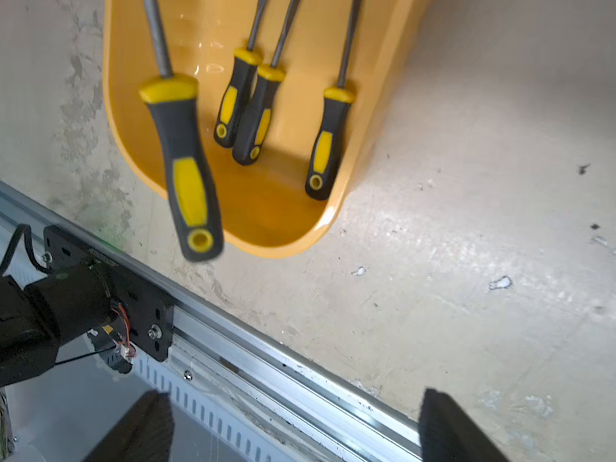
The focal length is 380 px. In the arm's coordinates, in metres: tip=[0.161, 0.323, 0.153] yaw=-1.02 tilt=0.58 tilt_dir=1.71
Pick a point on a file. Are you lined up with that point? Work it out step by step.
File: at (181, 148)
Where the gripper would land: (429, 240)
Offset right in the image ≈ -0.052 m
Offset up in the image ≈ 0.058 m
Image right, in the arm's axes = (cos(yaw), sin(yaw)) = (cos(-1.02), sin(-1.02)) = (0.523, -0.852)
Image up, in the arm's axes = (-sin(yaw), cos(yaw)) = (0.852, 0.523)
Move = offset right × image right + offset up × image up = -0.052 × (0.523, -0.852) + 0.058 × (0.852, 0.523) = (0.022, 0.075) m
New position = tip + move = (0.161, 0.323) + (0.022, 0.075) = (0.183, 0.398) m
Length of the move = √(0.022² + 0.075²) = 0.078 m
Lined up (within 0.02 m)? 0.078 ≥ 0.02, so no
